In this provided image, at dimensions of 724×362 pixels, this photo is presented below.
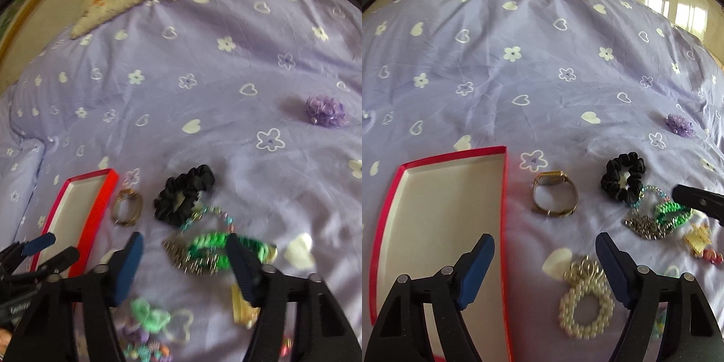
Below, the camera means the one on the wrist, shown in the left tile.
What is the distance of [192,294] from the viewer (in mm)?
144

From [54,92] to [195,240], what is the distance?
0.64 metres

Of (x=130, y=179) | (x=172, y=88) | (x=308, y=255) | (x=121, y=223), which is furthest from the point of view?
(x=172, y=88)

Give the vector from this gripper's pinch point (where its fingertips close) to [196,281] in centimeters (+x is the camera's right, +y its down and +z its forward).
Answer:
(1.3, 5.7, 2.6)

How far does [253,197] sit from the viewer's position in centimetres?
17.9

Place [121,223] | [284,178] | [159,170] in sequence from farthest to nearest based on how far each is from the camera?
[159,170], [121,223], [284,178]

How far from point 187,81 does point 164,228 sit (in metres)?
0.34

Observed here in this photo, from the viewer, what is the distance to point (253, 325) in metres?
0.10

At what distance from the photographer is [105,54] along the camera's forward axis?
35.4 centimetres

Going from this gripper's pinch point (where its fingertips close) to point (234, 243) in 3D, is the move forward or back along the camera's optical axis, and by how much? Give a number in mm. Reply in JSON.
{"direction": "back", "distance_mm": 33}

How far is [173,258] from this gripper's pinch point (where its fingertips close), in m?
0.07

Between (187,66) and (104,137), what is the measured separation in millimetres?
287

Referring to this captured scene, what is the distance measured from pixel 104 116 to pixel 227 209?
0.45 meters

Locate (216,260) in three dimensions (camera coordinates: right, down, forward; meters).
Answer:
(0.034, 0.075, 0.150)

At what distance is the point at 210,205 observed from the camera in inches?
7.86

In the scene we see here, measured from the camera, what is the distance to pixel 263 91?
0.28 metres

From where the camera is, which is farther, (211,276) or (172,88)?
(172,88)

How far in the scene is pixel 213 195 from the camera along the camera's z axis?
0.20 metres

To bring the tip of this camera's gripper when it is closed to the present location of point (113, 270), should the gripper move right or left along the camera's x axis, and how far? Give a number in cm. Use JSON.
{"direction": "left", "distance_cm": 3.7}

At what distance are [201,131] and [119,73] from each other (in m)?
0.31

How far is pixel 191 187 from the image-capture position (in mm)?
201

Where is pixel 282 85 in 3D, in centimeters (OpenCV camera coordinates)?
(20.3, -19.6, 26.3)

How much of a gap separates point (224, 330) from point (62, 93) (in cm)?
69.6

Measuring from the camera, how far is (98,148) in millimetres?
436

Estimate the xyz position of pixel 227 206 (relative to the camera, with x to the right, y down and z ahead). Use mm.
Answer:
(52, 29, 188)

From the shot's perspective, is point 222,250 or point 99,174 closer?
point 222,250
